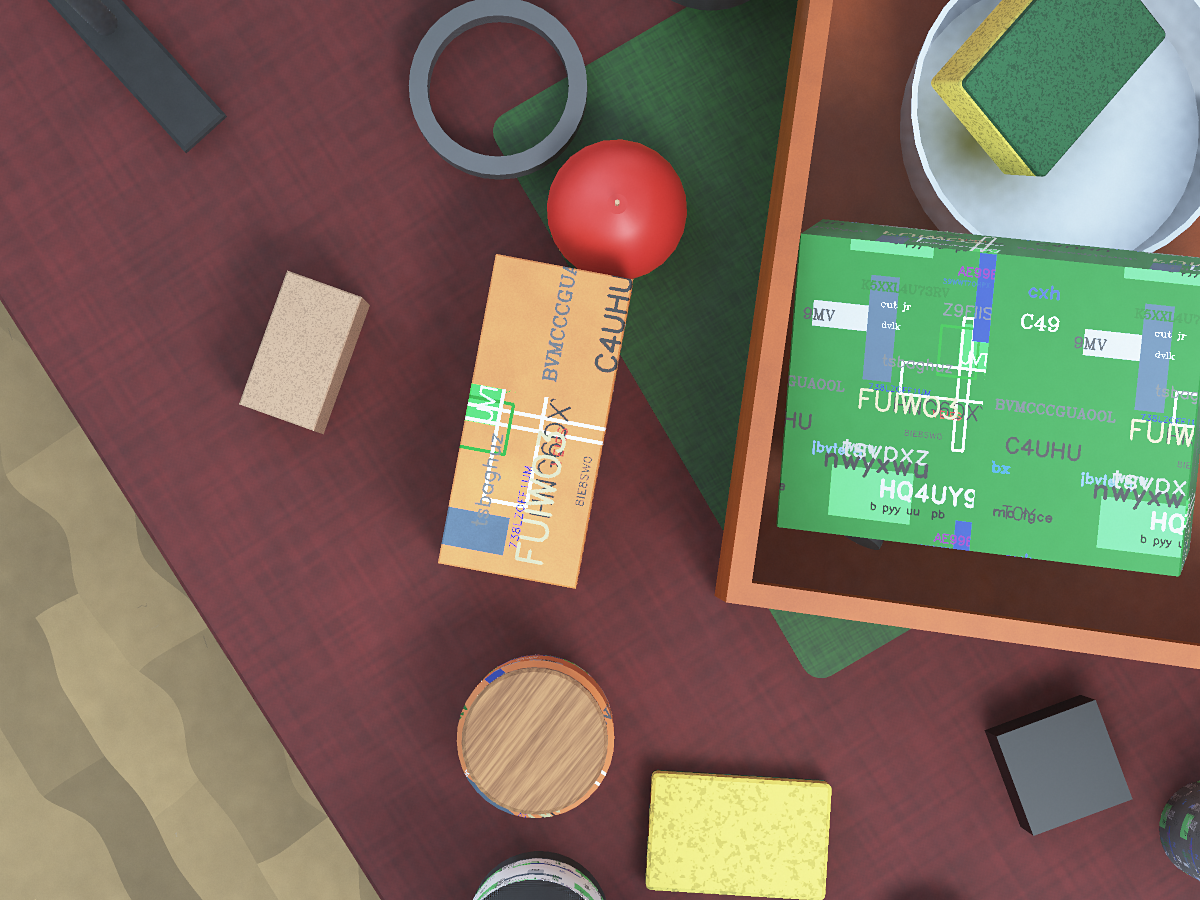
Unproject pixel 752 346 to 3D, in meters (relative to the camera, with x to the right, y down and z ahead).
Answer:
(0.081, -0.055, 1.770)

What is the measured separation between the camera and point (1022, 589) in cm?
181.0

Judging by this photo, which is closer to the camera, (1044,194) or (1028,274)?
(1028,274)

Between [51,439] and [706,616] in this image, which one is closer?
[706,616]

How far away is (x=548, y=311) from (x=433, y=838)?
0.301 meters

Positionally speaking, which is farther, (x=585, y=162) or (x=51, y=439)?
(x=51, y=439)

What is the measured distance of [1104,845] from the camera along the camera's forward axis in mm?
1810

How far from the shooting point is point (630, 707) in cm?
181.2

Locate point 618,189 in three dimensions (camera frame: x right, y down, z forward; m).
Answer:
(0.010, -0.136, 1.749)

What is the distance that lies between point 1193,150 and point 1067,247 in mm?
179

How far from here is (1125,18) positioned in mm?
1703

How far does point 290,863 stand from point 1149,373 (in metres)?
1.033

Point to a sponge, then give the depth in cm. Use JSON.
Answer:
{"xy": [738, 835], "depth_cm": 178.1}

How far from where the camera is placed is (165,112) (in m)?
1.808

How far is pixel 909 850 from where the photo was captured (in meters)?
1.810

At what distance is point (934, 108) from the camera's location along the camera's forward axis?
1.813 meters

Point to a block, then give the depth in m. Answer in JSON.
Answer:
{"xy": [1058, 764], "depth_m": 1.755}

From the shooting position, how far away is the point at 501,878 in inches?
67.20

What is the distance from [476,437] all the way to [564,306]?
0.081 meters
